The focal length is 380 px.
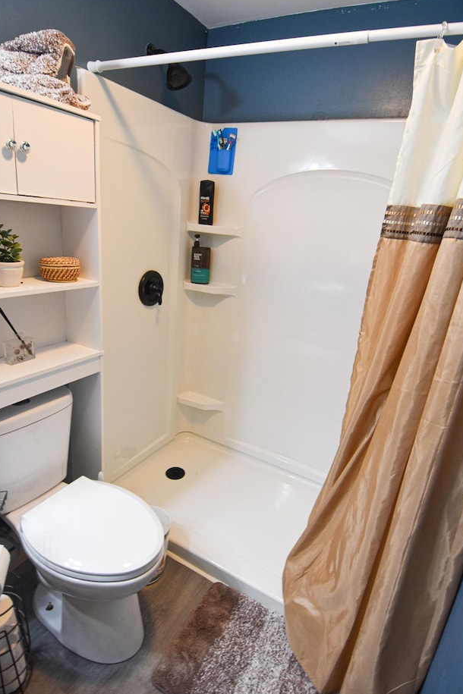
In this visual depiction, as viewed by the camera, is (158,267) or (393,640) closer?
(393,640)

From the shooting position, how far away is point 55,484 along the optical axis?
4.93ft

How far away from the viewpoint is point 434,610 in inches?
40.3

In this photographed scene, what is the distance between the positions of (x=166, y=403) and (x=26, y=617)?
45.7 inches

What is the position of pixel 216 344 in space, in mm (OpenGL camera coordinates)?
(-88, 13, -2260)

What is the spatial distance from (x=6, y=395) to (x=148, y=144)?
3.94 feet

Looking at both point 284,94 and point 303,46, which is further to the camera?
point 284,94

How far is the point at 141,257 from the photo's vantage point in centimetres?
181

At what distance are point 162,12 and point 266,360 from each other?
1.69 meters

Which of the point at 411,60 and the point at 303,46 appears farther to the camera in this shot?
the point at 411,60

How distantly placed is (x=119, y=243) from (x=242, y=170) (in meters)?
0.75

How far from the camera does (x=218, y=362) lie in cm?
228

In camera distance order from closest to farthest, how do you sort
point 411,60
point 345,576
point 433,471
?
1. point 433,471
2. point 345,576
3. point 411,60

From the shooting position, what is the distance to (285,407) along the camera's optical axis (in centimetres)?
213

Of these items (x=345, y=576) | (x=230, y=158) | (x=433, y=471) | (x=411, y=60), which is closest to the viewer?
(x=433, y=471)

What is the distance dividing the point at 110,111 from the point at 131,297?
76 centimetres

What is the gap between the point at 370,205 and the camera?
66.8 inches

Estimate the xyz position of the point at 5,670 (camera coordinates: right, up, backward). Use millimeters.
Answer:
(-685, -984, -1146)

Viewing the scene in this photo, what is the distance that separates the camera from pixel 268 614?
1.45 meters

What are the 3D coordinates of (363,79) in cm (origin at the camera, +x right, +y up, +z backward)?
(57, 116, -164)

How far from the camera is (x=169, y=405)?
2.31 metres

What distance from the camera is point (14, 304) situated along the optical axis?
4.60 ft

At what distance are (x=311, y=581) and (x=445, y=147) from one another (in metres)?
1.37
